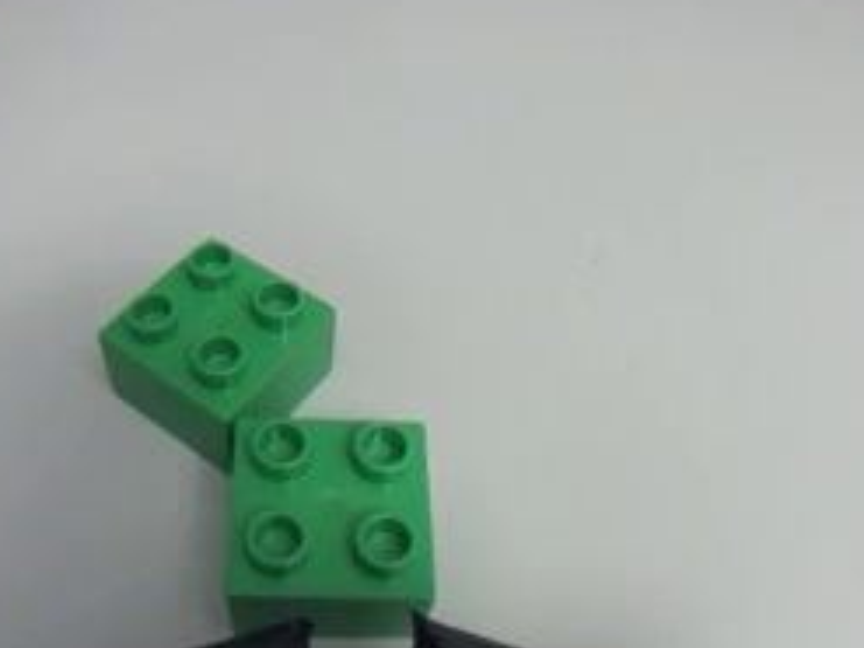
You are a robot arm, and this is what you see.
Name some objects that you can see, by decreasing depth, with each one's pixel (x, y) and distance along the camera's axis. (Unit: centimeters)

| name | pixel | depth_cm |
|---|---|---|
| green toy brick | [218, 341] | 13.5 |
| green toy brick | [327, 520] | 12.1 |

